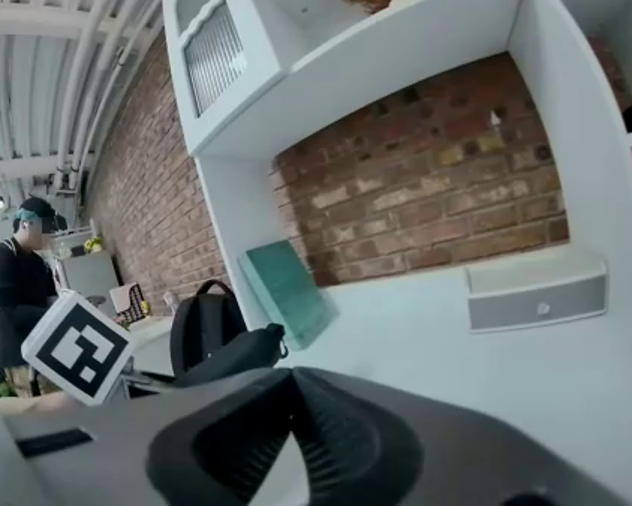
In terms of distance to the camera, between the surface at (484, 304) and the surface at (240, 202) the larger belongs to the surface at (240, 202).
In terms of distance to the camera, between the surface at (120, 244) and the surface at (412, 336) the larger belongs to the surface at (120, 244).
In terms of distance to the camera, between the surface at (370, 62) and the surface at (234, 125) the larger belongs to the surface at (234, 125).
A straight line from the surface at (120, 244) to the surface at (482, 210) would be 98.9 inches long.
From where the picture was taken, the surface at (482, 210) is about 18.9 inches away.
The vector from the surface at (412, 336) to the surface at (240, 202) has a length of 19.4 inches.
